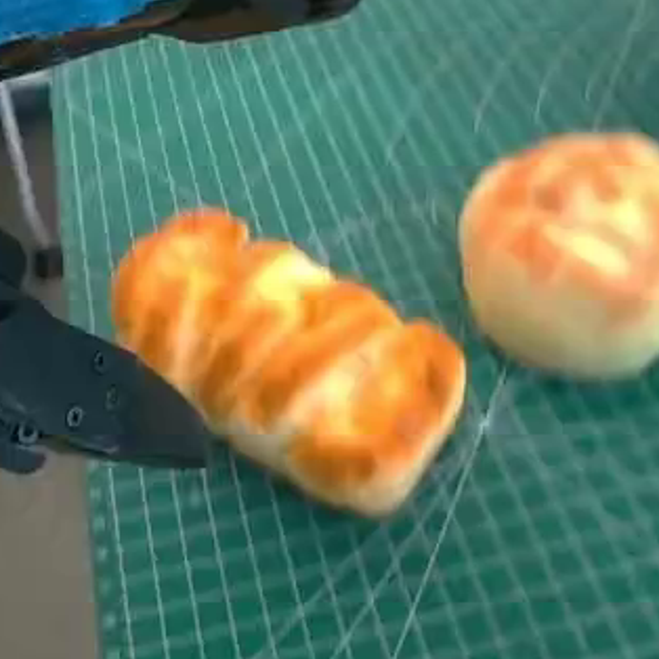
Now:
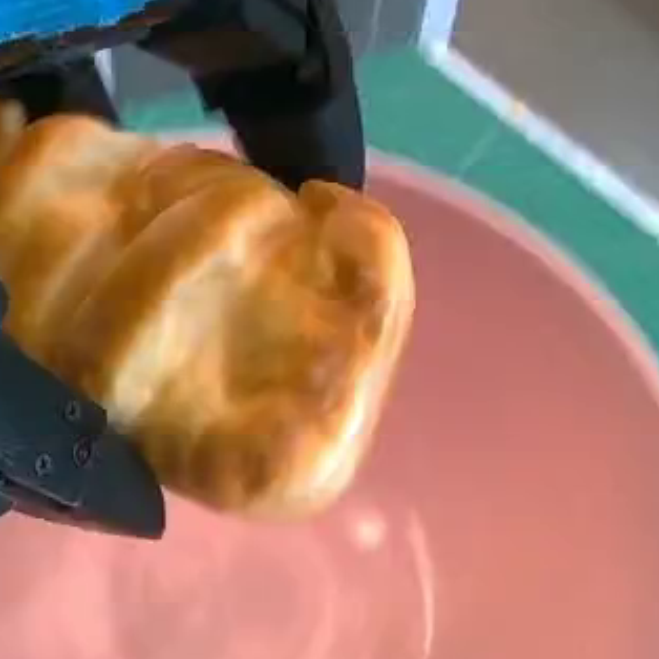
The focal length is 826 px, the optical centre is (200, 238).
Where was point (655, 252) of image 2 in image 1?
out of view
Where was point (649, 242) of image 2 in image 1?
out of view
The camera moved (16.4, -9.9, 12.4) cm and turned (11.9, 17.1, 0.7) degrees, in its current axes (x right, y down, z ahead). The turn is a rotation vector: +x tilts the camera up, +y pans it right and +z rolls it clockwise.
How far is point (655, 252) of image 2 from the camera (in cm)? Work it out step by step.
In image 1: out of view, so can't triangulate
Depth ≈ 35.5 cm
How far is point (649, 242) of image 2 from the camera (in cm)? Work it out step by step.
In image 1: out of view, so can't triangulate
Depth ≈ 36.0 cm
